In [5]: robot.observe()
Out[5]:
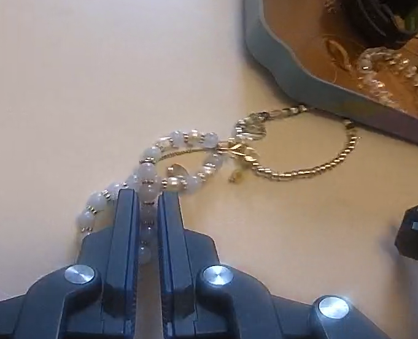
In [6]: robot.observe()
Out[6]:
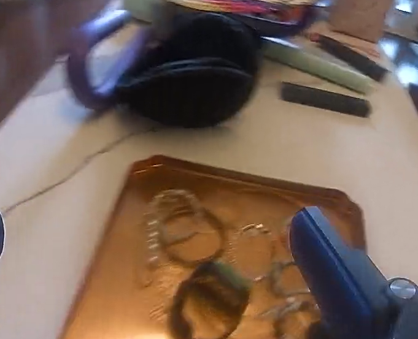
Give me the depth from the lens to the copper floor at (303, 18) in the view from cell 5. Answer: 20.6 cm
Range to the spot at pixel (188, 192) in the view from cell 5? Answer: 14.4 cm
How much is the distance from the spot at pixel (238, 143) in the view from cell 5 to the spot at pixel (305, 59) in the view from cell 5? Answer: 6.9 cm
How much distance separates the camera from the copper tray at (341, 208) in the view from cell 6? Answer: 40.9 cm
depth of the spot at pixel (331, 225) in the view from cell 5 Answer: 16.1 cm
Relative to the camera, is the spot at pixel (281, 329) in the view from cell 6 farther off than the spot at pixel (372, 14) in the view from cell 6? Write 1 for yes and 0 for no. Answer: 0
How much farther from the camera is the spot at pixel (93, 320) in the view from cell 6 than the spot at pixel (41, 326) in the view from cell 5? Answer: 21.7 cm
